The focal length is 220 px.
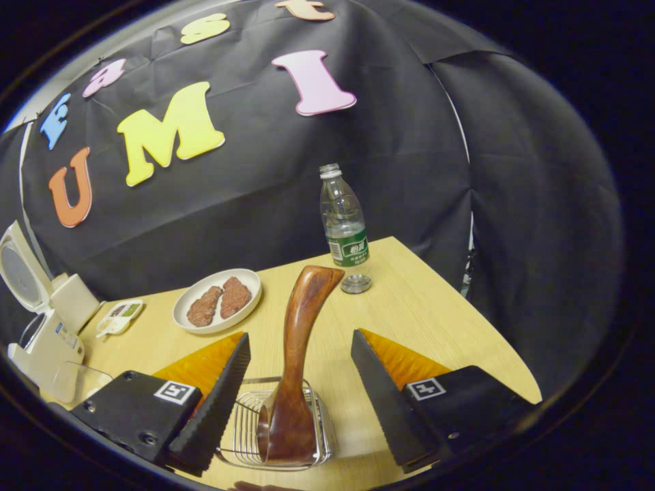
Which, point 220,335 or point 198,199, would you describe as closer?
point 220,335

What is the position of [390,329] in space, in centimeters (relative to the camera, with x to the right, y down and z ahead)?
(8.9, 12.8, 27.0)

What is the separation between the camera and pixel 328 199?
306 millimetres

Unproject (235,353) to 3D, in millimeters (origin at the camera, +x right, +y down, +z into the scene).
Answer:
(-51, 71, 103)

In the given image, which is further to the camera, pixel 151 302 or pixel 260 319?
pixel 151 302

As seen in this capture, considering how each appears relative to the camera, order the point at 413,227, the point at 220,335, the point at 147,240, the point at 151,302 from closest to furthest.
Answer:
the point at 220,335, the point at 151,302, the point at 147,240, the point at 413,227

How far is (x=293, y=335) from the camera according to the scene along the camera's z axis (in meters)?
0.12

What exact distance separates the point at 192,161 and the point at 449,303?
69.1cm

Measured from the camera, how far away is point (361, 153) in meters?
0.56

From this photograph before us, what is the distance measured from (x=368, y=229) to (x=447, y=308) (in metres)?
0.42

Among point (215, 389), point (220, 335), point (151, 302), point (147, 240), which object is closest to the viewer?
point (215, 389)

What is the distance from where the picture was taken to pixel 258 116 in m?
0.47

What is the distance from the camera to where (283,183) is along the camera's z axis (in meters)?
0.55

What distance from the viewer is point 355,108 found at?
1.647ft

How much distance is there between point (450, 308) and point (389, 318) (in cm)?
9.7

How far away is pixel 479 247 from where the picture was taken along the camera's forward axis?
715 millimetres

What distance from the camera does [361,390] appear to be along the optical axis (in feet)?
0.61

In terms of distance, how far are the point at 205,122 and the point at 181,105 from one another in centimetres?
12.5

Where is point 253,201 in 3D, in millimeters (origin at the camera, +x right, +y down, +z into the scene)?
(-194, -135, 548)

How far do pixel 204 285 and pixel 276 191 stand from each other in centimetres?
32.7

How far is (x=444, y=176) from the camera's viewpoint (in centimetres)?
62.7

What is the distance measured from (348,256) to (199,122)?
1.880ft

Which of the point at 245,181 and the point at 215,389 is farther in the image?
the point at 245,181
